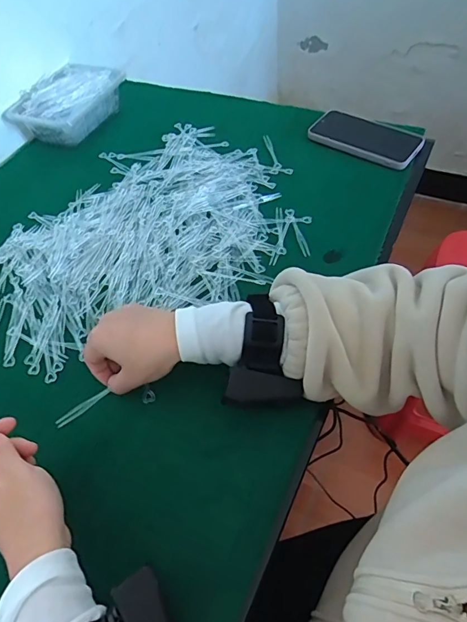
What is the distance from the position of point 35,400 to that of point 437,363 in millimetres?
381

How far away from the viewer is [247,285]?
0.497 m

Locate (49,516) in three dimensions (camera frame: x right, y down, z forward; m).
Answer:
(-0.132, 0.147, 0.314)

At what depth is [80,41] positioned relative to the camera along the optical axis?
2.624 ft

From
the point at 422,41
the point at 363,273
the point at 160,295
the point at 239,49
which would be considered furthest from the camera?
the point at 239,49

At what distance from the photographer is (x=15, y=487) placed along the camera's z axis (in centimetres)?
31.2

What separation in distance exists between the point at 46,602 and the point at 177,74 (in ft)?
3.966

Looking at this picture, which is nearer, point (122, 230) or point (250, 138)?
point (122, 230)

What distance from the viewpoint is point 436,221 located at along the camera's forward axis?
158.3 centimetres

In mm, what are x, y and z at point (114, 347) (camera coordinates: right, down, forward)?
(-108, 33, 397)

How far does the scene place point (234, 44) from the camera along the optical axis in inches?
52.71

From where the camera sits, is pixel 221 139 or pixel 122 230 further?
pixel 221 139

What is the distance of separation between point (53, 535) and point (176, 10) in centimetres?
114.7

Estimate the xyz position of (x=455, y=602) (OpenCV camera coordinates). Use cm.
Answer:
(12.2, 16.0, 23.7)

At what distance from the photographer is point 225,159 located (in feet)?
2.092

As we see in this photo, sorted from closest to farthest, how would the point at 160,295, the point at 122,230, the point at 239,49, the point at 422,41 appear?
the point at 160,295 < the point at 122,230 < the point at 422,41 < the point at 239,49

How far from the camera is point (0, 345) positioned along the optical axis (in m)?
0.489

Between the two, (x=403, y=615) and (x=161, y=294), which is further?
(x=161, y=294)

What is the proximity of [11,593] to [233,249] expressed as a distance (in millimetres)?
387

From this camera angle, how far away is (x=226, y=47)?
131.3 cm

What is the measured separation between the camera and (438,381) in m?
0.363

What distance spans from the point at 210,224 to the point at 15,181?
405mm

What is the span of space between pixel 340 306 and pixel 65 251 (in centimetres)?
35.6
